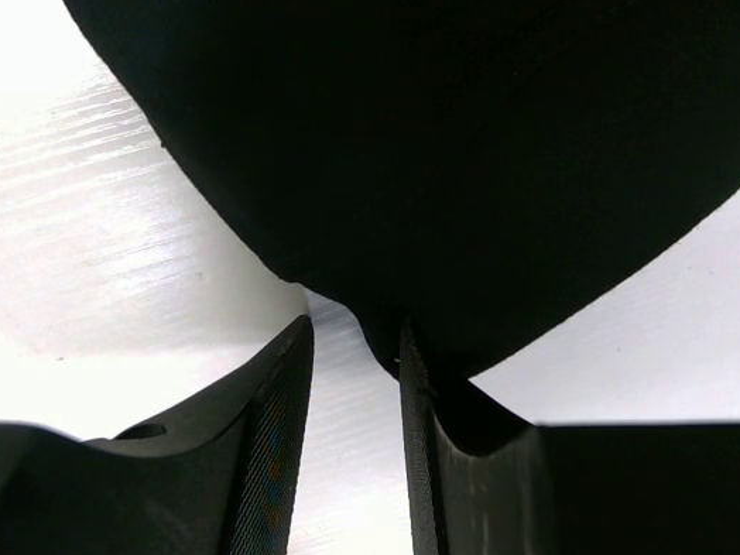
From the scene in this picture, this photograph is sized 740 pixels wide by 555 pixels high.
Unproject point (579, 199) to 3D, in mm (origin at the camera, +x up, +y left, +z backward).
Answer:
(19, -51, -133)

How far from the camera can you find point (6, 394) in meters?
0.15

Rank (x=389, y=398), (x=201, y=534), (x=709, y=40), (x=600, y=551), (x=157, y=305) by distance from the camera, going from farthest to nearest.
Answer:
(x=389, y=398)
(x=157, y=305)
(x=709, y=40)
(x=201, y=534)
(x=600, y=551)

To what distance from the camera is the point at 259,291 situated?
0.467ft

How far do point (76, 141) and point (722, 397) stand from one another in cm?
22.6

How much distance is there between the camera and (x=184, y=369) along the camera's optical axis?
0.504 ft

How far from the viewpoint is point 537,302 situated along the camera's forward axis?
0.494 feet

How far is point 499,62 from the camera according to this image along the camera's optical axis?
0.11 meters

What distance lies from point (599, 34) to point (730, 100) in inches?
1.53

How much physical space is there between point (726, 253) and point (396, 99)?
116 mm

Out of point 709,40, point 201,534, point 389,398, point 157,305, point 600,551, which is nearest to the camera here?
point 600,551

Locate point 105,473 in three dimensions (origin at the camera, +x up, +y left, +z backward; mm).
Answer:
(-15, 21, -44)

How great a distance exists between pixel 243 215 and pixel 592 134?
8.1cm

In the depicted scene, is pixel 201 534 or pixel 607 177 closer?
pixel 201 534

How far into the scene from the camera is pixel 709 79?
0.12 metres

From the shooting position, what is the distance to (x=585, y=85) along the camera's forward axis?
117 mm

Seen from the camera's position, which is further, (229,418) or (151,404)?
(151,404)

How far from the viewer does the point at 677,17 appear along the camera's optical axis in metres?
0.11

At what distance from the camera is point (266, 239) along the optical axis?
0.13 meters

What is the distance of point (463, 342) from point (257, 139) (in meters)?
0.08

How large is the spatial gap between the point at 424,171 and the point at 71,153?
7.5 centimetres

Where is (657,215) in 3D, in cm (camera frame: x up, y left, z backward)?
(1.6, -7.4, -14.1)

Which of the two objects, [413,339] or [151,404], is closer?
[413,339]
